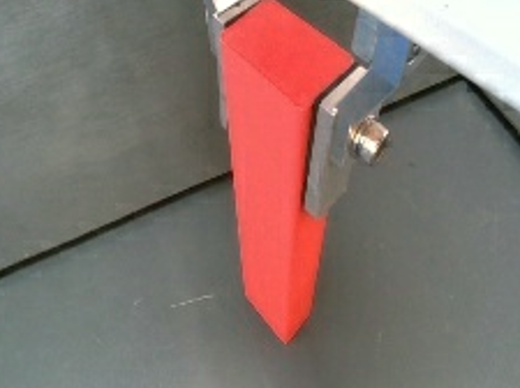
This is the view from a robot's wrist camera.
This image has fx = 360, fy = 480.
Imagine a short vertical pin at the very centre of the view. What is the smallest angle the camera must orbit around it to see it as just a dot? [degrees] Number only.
41
